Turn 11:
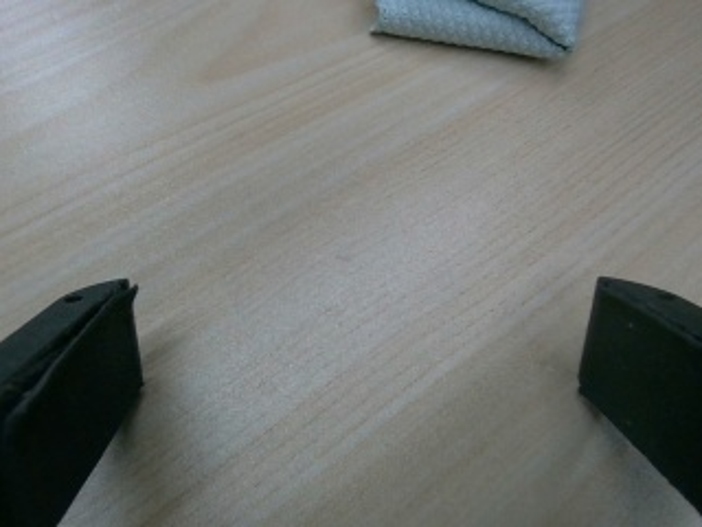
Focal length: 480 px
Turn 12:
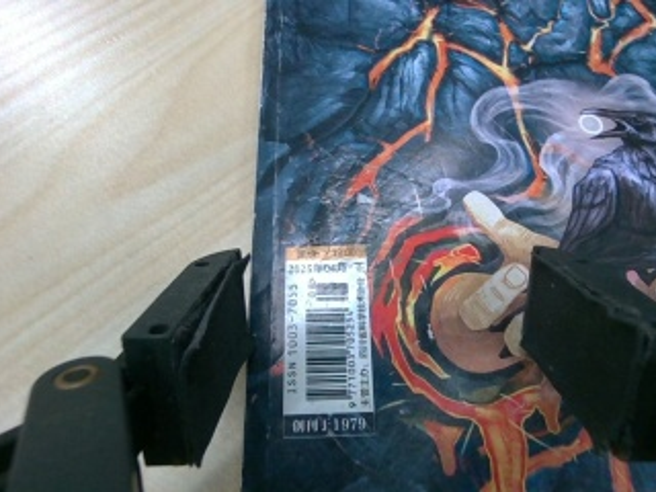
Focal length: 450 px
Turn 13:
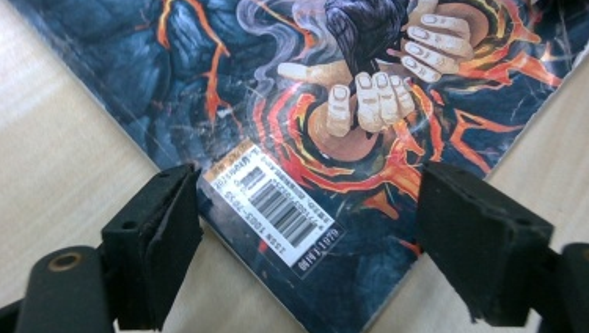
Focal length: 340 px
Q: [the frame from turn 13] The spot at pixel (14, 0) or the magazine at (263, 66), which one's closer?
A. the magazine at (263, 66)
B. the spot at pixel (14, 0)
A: A
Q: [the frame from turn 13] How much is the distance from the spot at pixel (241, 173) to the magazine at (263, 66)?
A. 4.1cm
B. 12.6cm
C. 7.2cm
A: A
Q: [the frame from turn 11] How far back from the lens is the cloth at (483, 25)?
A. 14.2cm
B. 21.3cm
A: A
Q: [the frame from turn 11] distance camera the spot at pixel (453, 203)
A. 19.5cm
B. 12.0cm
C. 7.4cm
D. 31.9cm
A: B
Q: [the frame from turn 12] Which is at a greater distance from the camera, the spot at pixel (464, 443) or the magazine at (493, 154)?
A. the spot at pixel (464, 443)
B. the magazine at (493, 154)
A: B
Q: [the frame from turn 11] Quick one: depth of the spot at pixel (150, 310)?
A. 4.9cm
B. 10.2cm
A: B
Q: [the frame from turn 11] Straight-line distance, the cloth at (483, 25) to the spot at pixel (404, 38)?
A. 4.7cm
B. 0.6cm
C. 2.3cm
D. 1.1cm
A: C
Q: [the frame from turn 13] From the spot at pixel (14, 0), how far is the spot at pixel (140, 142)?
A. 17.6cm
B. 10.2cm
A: B
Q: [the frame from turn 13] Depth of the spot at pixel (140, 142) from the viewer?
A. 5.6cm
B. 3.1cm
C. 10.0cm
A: C
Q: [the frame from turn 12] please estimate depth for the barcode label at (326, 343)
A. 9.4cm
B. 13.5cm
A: A
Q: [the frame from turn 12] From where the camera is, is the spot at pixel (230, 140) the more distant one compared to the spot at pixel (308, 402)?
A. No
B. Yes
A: B
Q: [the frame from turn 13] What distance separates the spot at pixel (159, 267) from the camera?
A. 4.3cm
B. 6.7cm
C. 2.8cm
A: B
